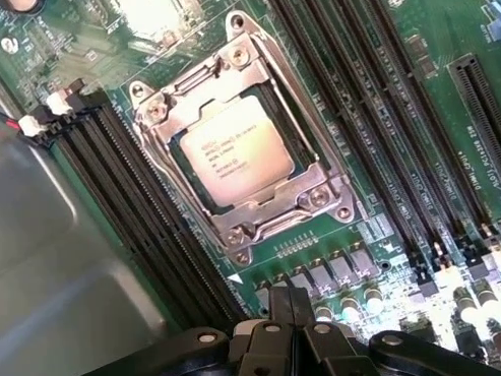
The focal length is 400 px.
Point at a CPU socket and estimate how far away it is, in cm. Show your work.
Location: (234, 133)
Edges: (174, 188), (313, 103)
Apparent size = sqrt((313 - 174)^2 + (188 - 103)^2) = 163 px
Real size: about 7.8 cm
Distance = focal length * real size / apparent size = 400 * 7.8 / 163 = 19.1 cm
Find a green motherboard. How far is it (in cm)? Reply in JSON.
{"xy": [134, 11], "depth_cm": 17.6}
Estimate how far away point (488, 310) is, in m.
0.177
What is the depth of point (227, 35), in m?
0.170
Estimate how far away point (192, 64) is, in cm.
17.7
